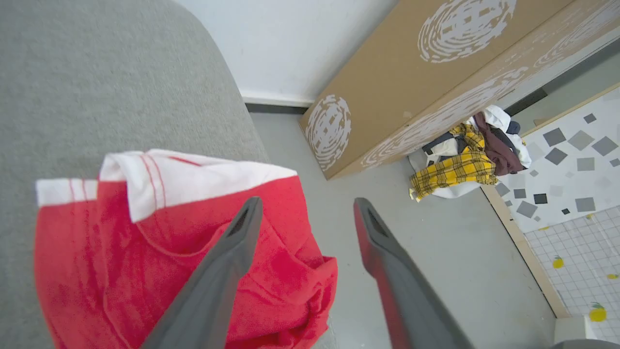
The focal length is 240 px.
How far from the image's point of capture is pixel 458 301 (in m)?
1.014

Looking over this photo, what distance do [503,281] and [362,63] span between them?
145.3 cm

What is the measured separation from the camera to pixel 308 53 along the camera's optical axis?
63.6 cm

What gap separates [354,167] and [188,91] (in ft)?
2.101

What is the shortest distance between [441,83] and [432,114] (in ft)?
0.335

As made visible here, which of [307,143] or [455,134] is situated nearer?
[307,143]

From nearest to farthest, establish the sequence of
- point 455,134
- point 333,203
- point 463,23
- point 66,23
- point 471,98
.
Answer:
1. point 66,23
2. point 463,23
3. point 471,98
4. point 333,203
5. point 455,134

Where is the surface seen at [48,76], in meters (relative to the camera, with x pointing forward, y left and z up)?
(0.166, 0.196, 0.086)

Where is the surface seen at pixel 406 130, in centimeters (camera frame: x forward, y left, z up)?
(62.5, -25.1, 16.3)

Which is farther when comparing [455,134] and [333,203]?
[455,134]

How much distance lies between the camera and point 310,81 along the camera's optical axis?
2.474 feet

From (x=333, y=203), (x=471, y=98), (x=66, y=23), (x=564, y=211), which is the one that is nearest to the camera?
(x=66, y=23)

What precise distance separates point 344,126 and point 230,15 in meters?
0.411

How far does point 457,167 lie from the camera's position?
39.52 inches

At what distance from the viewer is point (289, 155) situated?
0.827 meters

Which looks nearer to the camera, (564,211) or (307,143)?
(307,143)

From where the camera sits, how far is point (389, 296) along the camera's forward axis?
0.070 m

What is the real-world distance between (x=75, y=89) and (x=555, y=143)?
2049 mm

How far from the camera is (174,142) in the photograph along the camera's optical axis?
0.202 meters

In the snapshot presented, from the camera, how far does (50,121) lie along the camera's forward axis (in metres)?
0.155

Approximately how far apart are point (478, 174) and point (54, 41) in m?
1.193

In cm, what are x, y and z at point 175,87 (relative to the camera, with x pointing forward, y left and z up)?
(23.1, 13.2, 10.2)

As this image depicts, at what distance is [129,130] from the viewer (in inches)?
7.25
